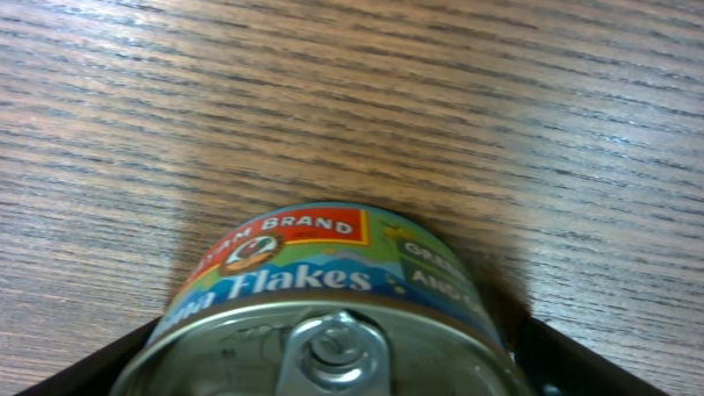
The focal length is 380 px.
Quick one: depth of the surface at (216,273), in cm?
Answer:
6.8
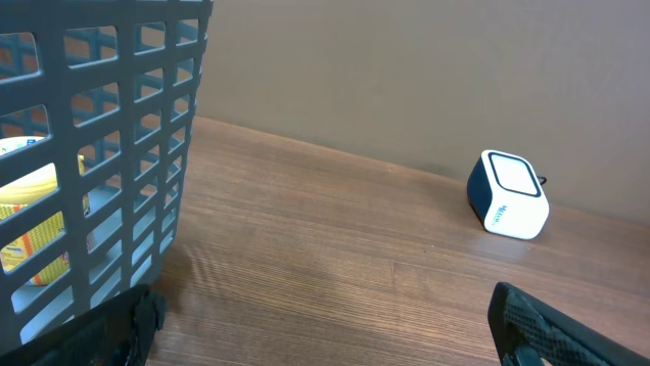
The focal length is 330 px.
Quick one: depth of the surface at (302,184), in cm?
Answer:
49.3
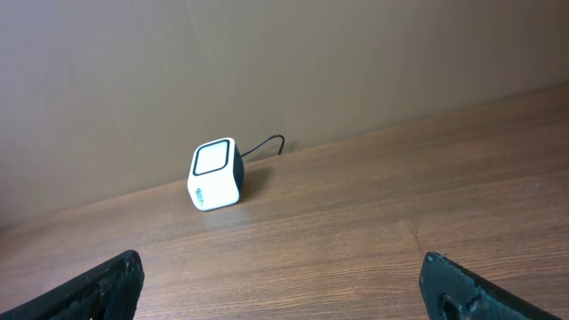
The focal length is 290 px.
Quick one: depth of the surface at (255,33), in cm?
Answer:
55.2
